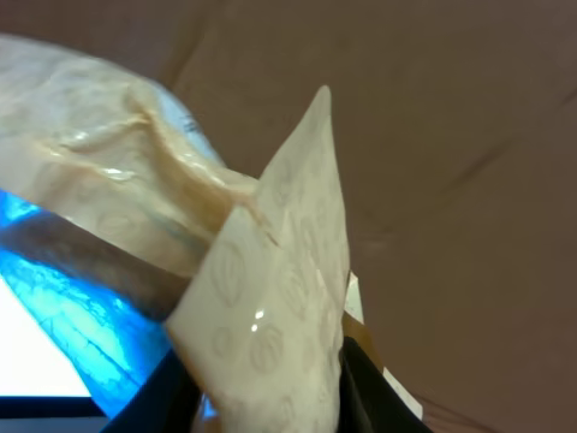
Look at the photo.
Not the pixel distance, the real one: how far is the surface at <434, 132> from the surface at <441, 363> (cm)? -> 22.2 cm.
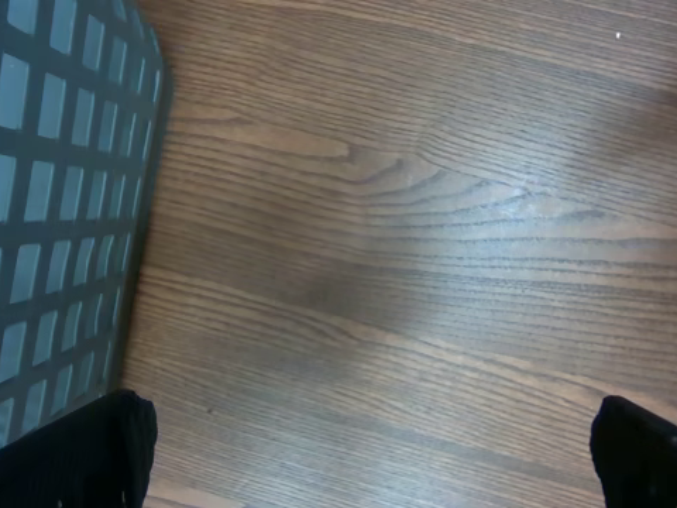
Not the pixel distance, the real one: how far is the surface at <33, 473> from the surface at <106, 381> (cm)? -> 28.5 cm.
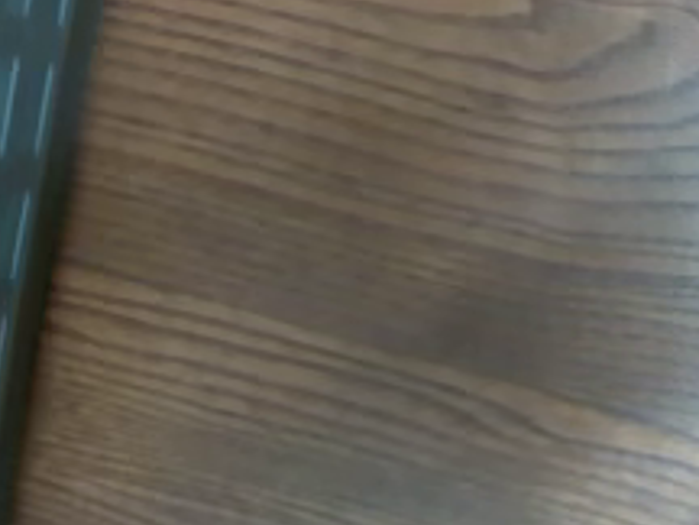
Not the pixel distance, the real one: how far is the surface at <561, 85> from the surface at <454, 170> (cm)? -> 4.3 cm.
